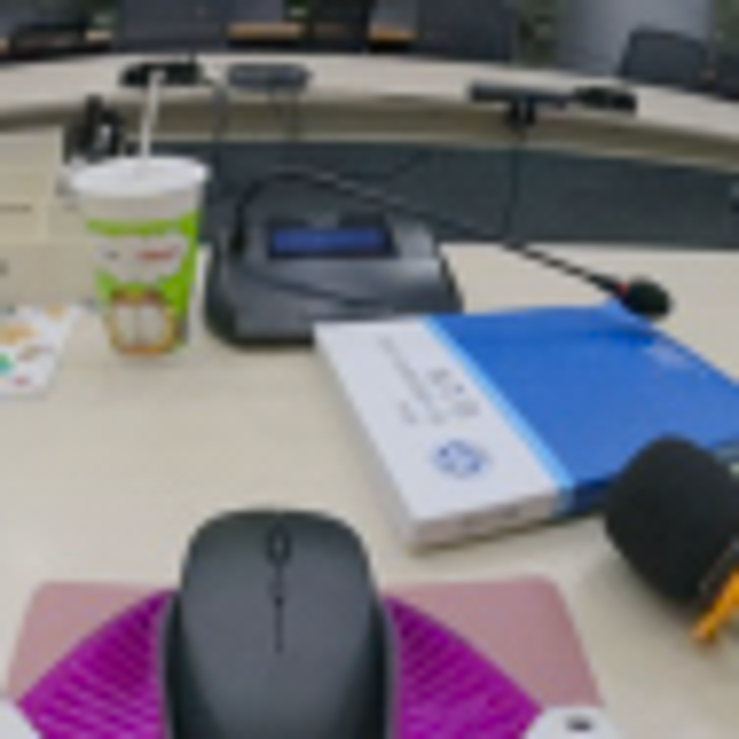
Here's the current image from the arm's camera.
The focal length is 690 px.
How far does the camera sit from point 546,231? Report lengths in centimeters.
Approximately 308.1 cm

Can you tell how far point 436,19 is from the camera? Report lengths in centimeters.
Approximately 316.5 cm

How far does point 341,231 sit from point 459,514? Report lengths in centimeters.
Approximately 31.4 cm

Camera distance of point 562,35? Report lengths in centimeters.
Approximately 384.3 cm

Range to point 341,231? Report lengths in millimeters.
Approximately 582 mm

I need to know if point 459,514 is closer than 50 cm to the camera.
Yes

